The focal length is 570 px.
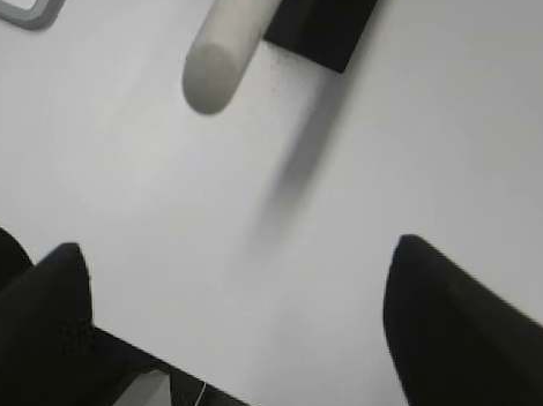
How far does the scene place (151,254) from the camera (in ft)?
1.024

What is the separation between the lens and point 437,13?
0.324 meters

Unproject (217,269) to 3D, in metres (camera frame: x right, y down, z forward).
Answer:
(-0.030, 0.036, 0.313)

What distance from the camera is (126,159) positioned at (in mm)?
315

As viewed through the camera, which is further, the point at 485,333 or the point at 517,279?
the point at 517,279

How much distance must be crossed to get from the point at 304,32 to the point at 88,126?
133 mm

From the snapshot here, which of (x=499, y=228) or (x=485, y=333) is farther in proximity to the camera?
(x=499, y=228)

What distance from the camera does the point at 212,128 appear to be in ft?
1.040

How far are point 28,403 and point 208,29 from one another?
0.385 feet

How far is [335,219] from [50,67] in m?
0.184

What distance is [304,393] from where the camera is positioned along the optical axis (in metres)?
0.310

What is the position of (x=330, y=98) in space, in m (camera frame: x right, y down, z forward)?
(0.034, -0.059, 0.320)

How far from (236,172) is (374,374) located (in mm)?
131

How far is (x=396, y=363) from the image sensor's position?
0.394ft

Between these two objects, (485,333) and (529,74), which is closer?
(485,333)

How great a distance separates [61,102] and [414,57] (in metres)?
0.202

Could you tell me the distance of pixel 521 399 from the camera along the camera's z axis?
0.072 metres

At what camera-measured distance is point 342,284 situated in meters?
0.314

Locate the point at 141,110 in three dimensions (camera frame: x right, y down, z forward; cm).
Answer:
(-7.4, -5.3, 31.6)

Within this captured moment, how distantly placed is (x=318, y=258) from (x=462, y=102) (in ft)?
0.392

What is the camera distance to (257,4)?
0.172 m
